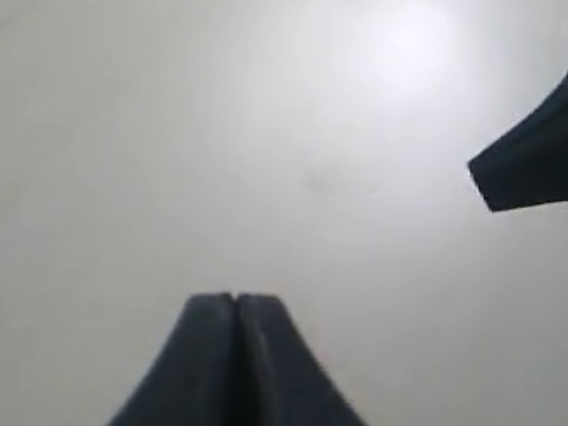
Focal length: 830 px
the point at 519,320 vs the point at 98,283, which is further away
(a) the point at 519,320
(b) the point at 98,283
=> a
What's the z-distance of the point at 168,78 from the camera?
(a) 12.5 cm
(b) 27.3 cm
(c) 59.4 cm
=> c
How far into the scene is the point at 541,56, counting from the camera?
(a) 162.0 cm
(b) 77.9 cm
(c) 336.7 cm
=> b
hey which is further back, the point at 465,117 or the point at 333,222
(a) the point at 465,117
(b) the point at 333,222
=> a
Is the point at 212,44 less than 90 cm out from the lens?
(a) No
(b) Yes
=> b
